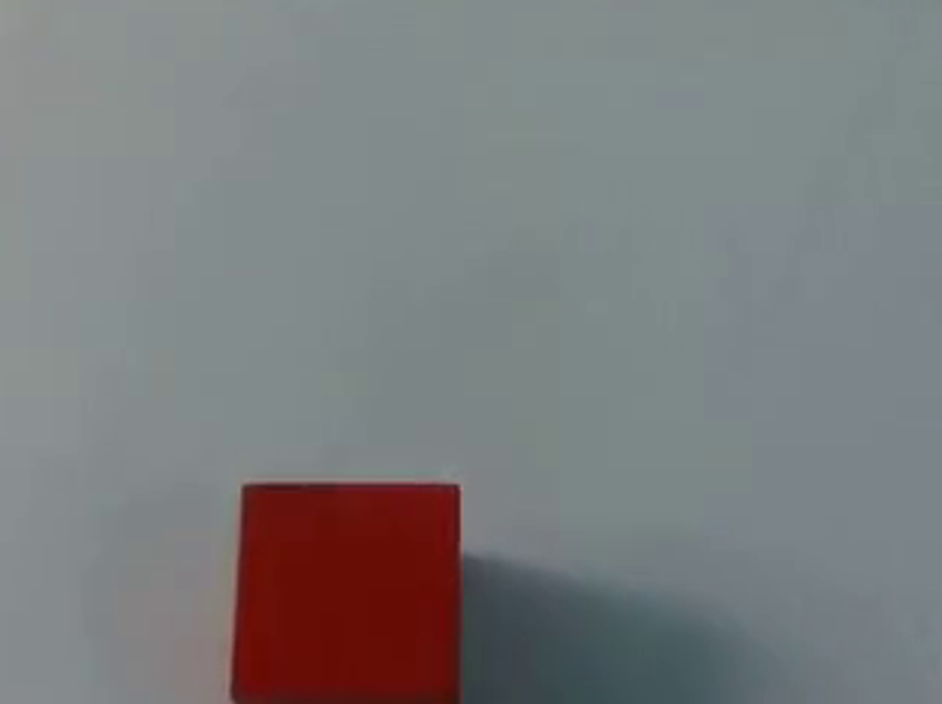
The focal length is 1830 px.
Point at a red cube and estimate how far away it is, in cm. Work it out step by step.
Location: (350, 564)
Endpoints: (236, 612), (458, 612)
Size in pixels = 458 − 236 = 222 px
Real size ≈ 4.8 cm
Depth = focal length × real size ÷ size in pixels = 1830 × 4.8 ÷ 222 = 39.6 cm
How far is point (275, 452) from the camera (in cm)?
46.2
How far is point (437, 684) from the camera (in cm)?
38.5
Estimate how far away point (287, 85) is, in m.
0.499
